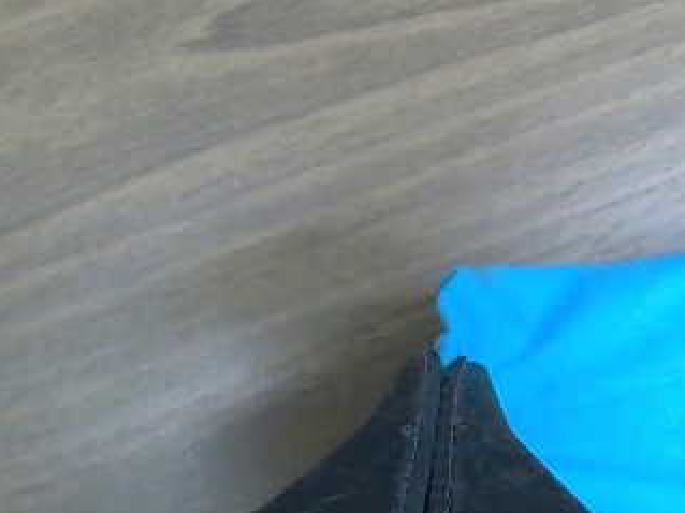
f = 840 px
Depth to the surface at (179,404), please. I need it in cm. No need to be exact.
19
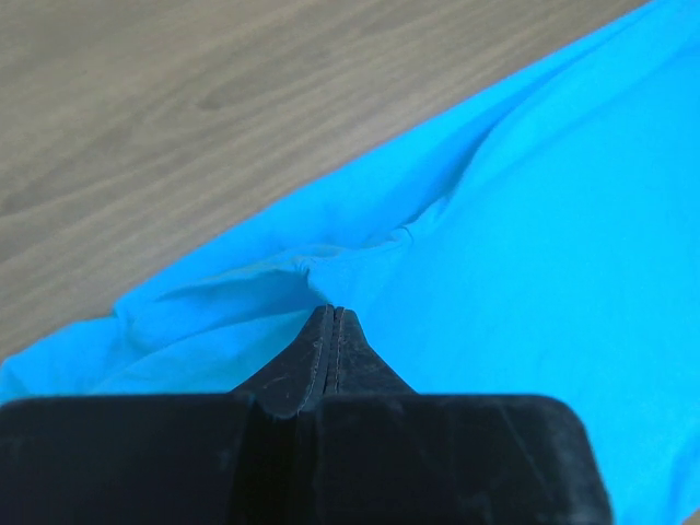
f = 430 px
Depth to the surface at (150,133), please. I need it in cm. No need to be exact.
24
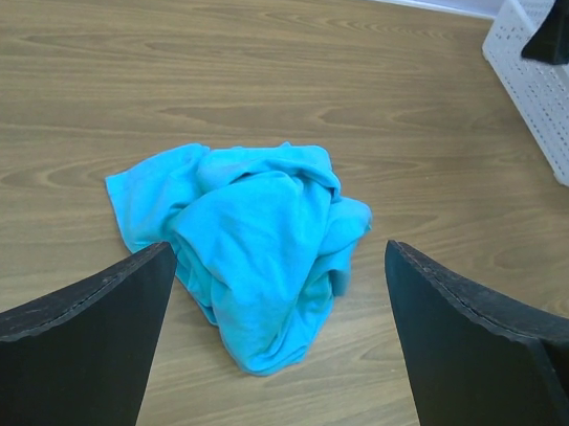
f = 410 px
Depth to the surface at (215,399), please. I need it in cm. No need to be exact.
34
